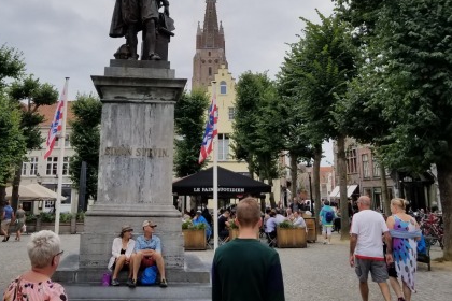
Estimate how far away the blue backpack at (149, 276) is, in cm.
712.1
